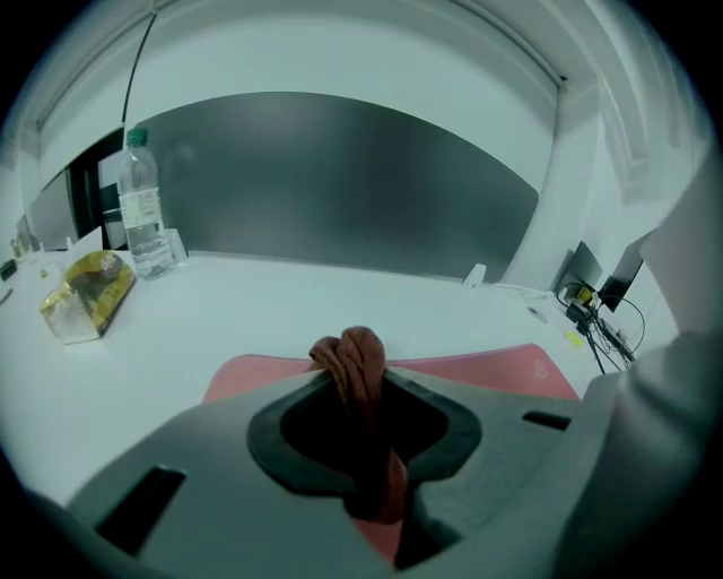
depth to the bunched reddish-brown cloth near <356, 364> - 9.8 cm
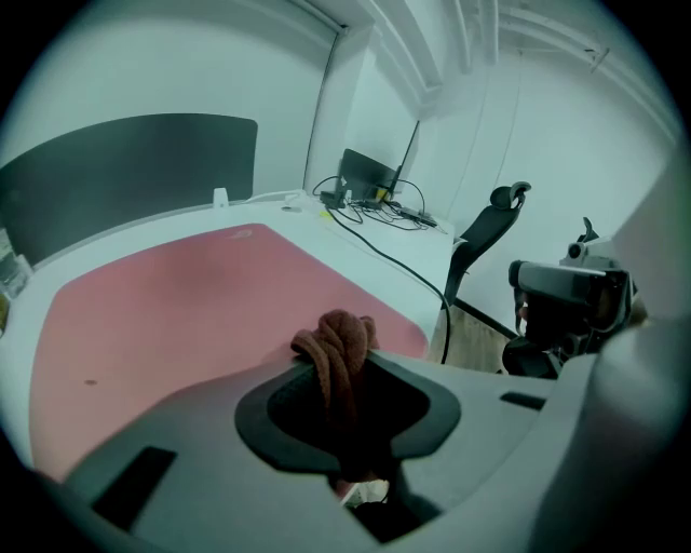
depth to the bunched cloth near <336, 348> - 9.3 cm
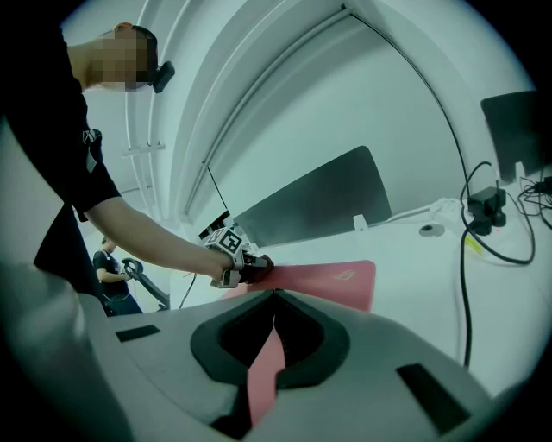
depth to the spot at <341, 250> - 35.4 cm
